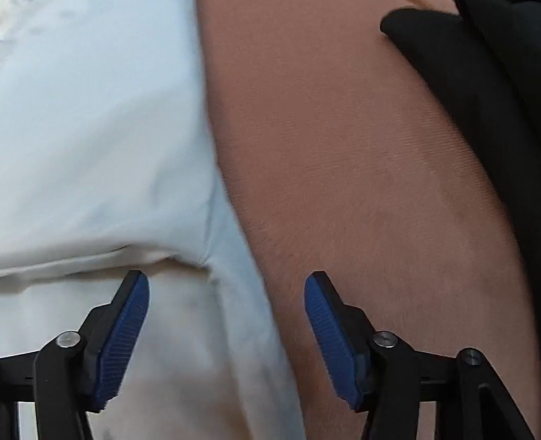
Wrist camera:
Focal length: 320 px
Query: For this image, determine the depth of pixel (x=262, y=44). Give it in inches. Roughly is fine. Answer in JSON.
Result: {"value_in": 8}
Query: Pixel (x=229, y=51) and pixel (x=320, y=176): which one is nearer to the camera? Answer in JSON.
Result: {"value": "pixel (x=320, y=176)"}
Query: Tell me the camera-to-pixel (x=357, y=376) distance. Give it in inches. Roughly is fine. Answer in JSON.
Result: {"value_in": 3}
